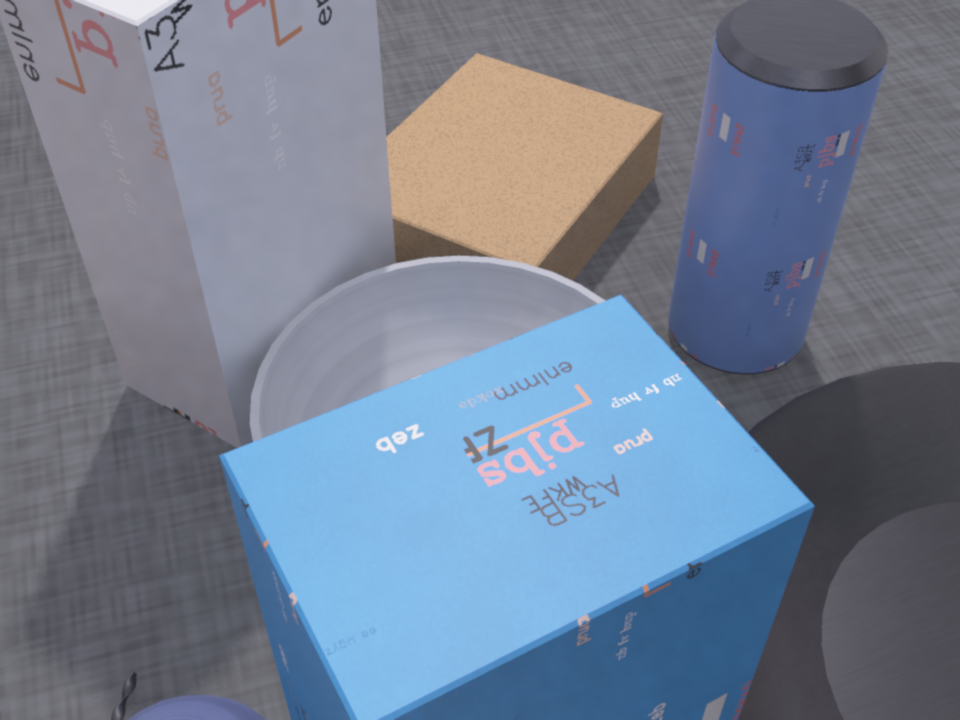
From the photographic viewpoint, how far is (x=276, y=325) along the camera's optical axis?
39.8cm

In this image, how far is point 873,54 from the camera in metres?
0.346

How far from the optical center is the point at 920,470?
0.396m

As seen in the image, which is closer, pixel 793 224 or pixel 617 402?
pixel 617 402

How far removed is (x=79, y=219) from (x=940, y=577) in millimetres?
302

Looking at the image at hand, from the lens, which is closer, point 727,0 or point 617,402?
point 617,402

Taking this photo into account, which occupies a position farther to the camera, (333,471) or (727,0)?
(727,0)

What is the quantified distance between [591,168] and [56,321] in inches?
8.82

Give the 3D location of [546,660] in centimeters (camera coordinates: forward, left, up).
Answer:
(19.0, -1.1, -5.0)

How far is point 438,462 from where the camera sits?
0.209 m

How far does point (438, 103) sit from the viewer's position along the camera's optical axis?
499mm

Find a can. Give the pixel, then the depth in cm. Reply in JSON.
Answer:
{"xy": [771, 177], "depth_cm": 36.5}

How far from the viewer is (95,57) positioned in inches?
12.07

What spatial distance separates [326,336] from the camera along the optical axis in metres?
0.412

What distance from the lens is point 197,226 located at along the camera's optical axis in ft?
1.114

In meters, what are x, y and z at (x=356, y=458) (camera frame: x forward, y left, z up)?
(0.210, 0.023, -0.018)

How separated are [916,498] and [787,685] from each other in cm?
9.2

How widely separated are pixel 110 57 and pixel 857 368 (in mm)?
291
